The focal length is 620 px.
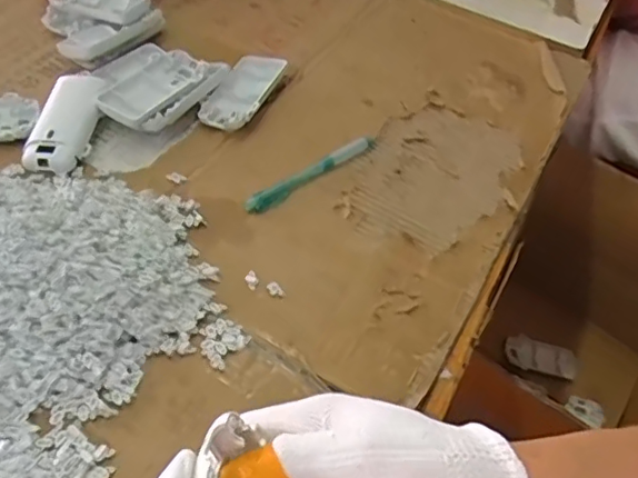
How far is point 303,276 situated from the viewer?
43.7 centimetres

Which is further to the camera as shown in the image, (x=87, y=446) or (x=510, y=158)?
(x=510, y=158)

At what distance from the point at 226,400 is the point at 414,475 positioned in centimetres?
17.1

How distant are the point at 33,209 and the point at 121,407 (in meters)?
0.15

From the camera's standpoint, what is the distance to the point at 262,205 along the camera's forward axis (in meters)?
0.47

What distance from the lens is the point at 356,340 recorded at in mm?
408

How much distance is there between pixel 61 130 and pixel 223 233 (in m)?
0.15

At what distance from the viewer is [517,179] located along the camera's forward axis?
1.694 ft

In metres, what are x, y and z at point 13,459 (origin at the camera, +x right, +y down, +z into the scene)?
(-0.166, 0.120, 0.339)

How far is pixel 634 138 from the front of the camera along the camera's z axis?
76.5cm

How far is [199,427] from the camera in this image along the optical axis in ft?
1.20

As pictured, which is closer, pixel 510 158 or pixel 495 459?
pixel 495 459

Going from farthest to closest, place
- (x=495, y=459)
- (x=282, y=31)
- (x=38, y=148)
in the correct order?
(x=282, y=31) > (x=38, y=148) > (x=495, y=459)

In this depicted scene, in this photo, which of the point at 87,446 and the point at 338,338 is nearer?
the point at 87,446

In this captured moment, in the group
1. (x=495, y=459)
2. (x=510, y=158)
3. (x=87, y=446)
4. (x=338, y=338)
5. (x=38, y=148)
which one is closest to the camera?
(x=495, y=459)

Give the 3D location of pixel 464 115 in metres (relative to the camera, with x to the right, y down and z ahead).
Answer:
(0.130, -0.111, 0.560)

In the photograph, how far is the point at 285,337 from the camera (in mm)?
405

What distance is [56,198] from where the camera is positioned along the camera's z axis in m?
0.44

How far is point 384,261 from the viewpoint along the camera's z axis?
45.1 cm

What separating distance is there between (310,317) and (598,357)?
59.0 cm

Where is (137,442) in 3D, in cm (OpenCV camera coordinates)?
(-10.3, 11.6, 35.5)

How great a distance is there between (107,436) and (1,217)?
158 mm

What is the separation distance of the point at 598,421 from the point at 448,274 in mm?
491
